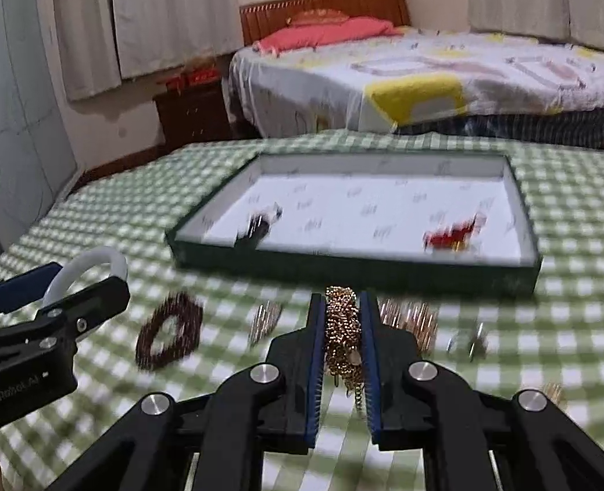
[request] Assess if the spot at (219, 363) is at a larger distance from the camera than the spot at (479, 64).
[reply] No.
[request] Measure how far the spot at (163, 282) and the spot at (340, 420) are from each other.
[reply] About 8.8 inches.
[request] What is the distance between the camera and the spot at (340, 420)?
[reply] Estimated at 7.5 inches.
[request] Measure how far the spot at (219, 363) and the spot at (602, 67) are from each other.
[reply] They're about 59.0 inches apart.
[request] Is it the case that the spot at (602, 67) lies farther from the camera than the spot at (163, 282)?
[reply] Yes.
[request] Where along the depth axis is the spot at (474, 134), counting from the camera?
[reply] Around 26.1 inches.
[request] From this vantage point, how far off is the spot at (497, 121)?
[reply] It's about 26.8 inches away.
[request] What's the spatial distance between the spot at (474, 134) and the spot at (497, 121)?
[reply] I get 3.5 inches.
